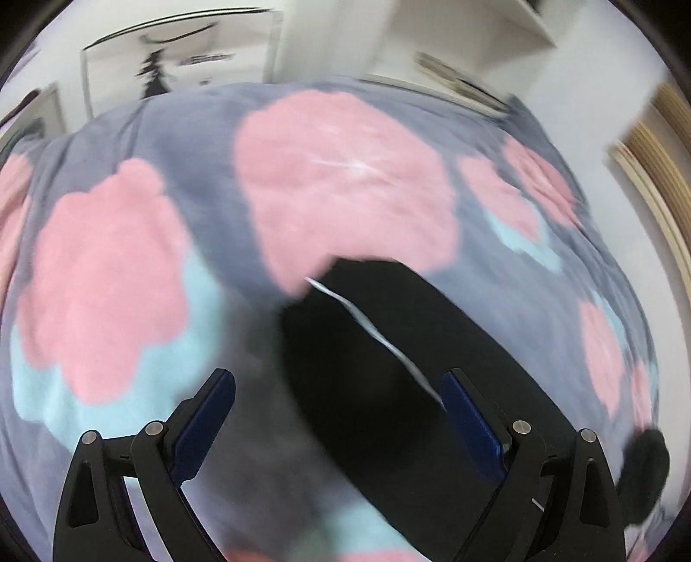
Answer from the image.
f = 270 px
In three-dimensional space, how far apart are pixel (331, 283) and pixel (448, 248) in cm?
Estimated: 13 centimeters.
In three-dimensional space, how far apart are pixel (145, 270) and pixel (167, 304) in cm?
Estimated: 4 centimeters.
In three-dimensional space, how far apart are pixel (232, 218) and pixel (497, 313) in cm?
Estimated: 26 centimeters.
how much further is pixel (448, 248) than pixel (145, 270) from the cam
Report lengths in cm.
That's about 10 centimeters.
